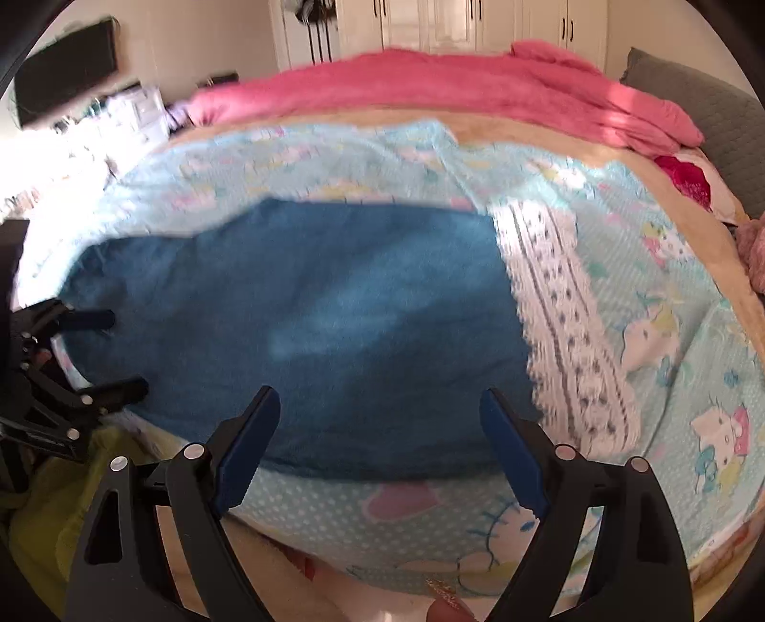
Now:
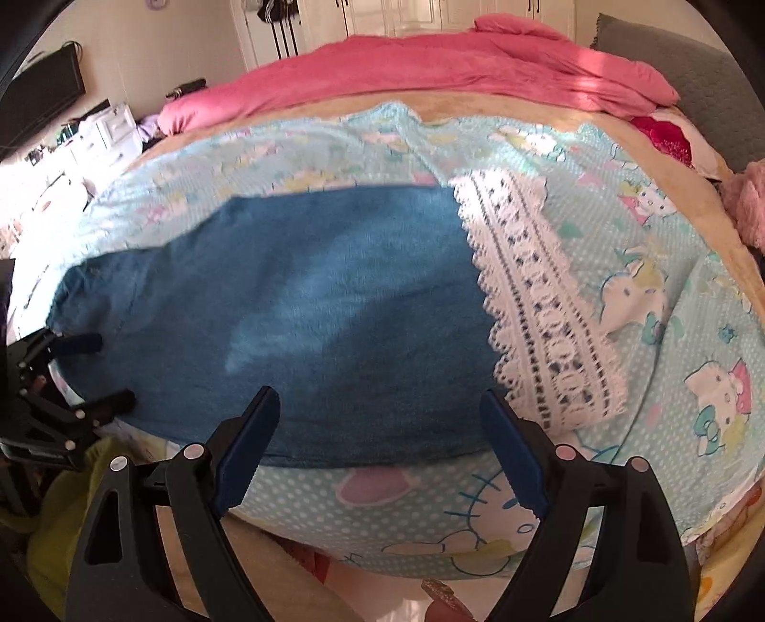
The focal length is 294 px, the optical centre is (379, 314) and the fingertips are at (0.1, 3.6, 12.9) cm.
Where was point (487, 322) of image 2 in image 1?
[525, 353]
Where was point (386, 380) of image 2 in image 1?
[424, 400]
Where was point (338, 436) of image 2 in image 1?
[370, 452]
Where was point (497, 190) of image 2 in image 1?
[534, 224]
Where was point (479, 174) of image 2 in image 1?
[517, 205]
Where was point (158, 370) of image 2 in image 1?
[175, 363]
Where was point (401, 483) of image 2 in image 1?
[428, 500]
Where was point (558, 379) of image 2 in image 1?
[587, 412]
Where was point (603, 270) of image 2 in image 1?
[625, 312]
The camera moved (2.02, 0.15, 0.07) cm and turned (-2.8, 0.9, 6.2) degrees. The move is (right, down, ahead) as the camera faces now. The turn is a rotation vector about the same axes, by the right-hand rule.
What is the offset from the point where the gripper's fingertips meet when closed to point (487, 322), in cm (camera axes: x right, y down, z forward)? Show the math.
Match in image 1: (525, 353)
Lens distortion: too large to triangulate
Depth by eye ≈ 14.4 cm
Right of the camera ≈ 5.6 cm
Down from the camera ≈ 0.4 cm
Offset = (right, down, depth) - fingertips = (5.6, 0.4, 14.4) - (0.1, 3.6, 12.9) = (5.5, -3.2, 1.5) cm
If I closed now, would that point be between the fingertips? no
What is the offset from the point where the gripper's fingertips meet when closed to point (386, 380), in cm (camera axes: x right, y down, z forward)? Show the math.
Match in image 1: (424, 400)
Lens distortion: small
Without the rotation = (424, 400) rotated by (2.8, -0.9, -6.2) degrees = (427, 379)
Parallax in x = 427 - 386 = 41 px
Pixels from centre = 427 - 379 = 48 px
Depth = (focal length · move right - pixels from centre · move ahead) / parallax = (294 · 2.02 - 48 · 0.07) / 41 = (593.88 - 3.36) / 41 = 590.52 / 41 = 14.4 cm
Right of the camera = (x - centre x) · depth / focal length = (386 - 379) · 14.4 / 294 = 0.3 cm
Down from the camera = (y - centre y) · depth / focal length = (380 - 314) · 14.4 / 294 = 3.2 cm
Offset = (right, down, depth) - fingertips = (0.3, 3.2, 14.4) - (0.1, 3.6, 12.9) = (0.2, -0.4, 1.5) cm
If I closed now, would that point be between the fingertips? no
